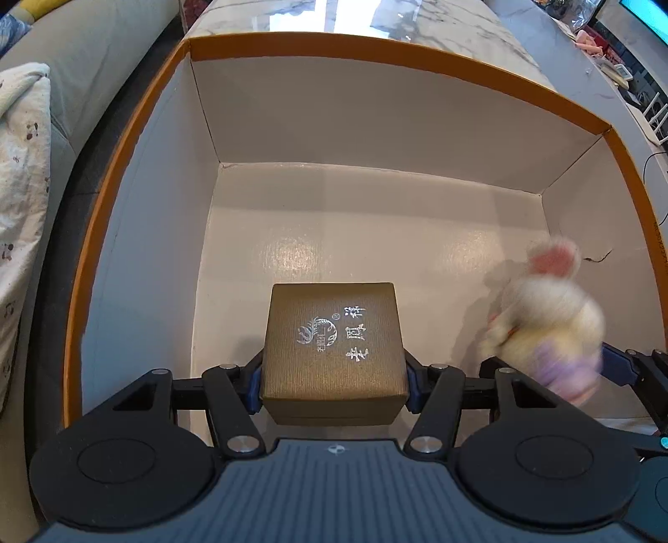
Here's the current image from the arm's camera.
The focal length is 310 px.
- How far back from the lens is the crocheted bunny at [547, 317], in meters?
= 0.129
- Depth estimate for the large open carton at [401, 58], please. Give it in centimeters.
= 12.7
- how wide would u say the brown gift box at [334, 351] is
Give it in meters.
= 0.050
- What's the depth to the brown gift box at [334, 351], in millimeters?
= 108
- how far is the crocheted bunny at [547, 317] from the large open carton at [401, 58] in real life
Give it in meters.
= 0.150
